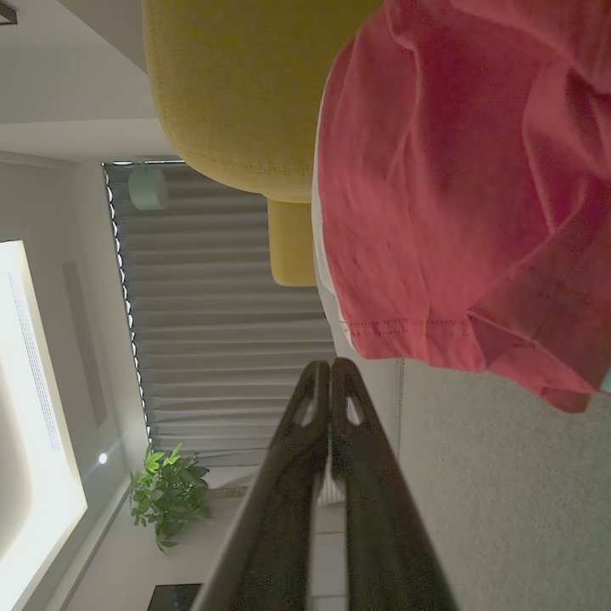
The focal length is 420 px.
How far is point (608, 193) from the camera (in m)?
0.105
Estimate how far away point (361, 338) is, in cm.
20.4
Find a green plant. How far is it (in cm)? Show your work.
Location: (169, 497)
Endpoints: (134, 521), (199, 462)
Size in the image = √((199 - 134)² + (521 - 462)²) = 88 px
Real size ≈ 70.1 cm
Depth = focal length · real size / size in the image = 420 · 70.1 / 88 = 334.6 cm
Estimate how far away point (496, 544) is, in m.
0.233
